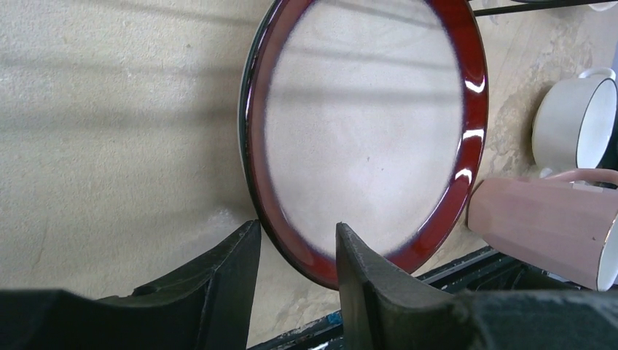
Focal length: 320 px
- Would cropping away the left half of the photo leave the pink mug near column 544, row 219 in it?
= yes
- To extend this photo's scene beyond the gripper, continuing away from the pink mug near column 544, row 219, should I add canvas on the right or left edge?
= left
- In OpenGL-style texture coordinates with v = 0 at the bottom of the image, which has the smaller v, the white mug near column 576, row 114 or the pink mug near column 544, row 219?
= the pink mug
